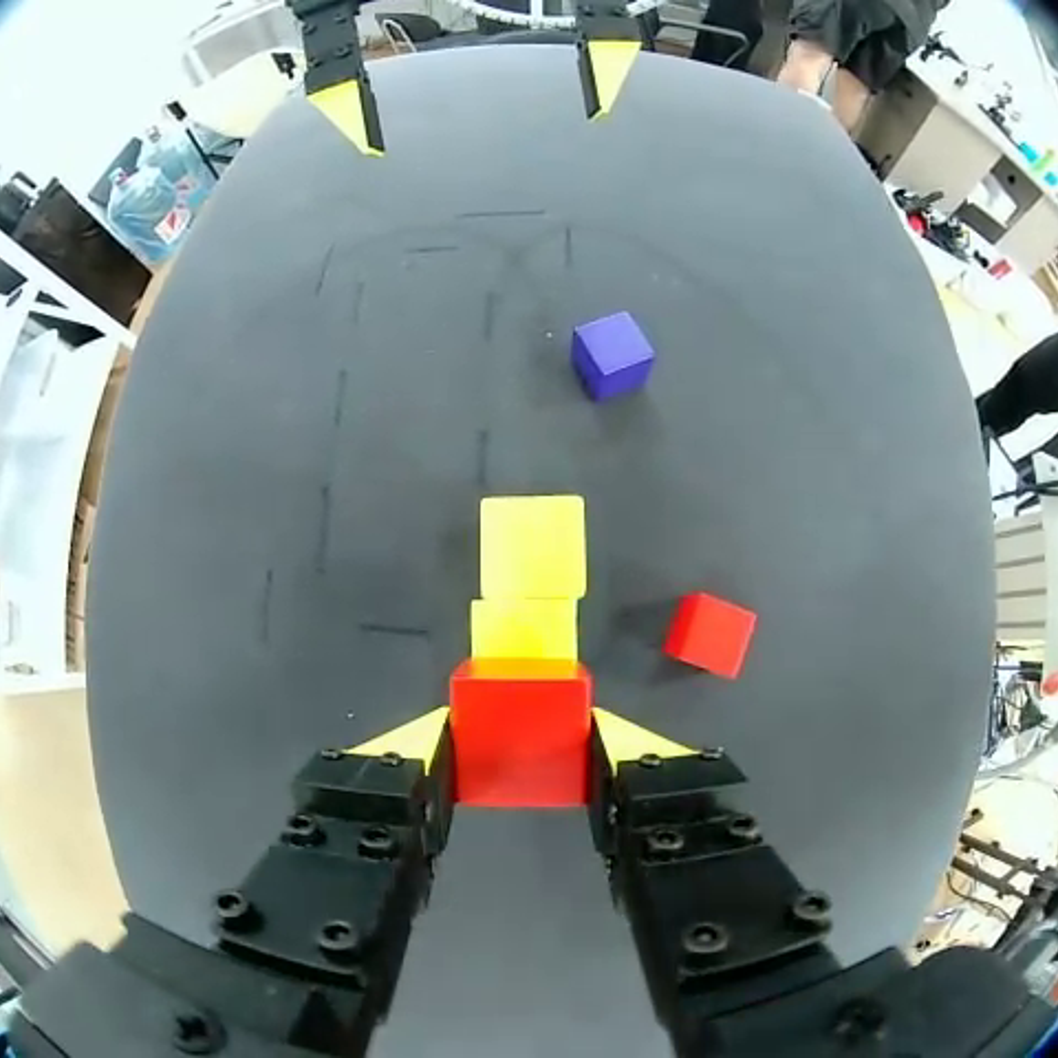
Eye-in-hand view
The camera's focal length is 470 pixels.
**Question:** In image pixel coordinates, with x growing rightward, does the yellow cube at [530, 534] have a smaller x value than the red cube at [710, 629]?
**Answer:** Yes.

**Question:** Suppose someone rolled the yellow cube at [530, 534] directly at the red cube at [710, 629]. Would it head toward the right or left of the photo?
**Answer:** Right.

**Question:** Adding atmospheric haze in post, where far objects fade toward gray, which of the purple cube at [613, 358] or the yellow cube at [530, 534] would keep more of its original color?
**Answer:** The yellow cube.

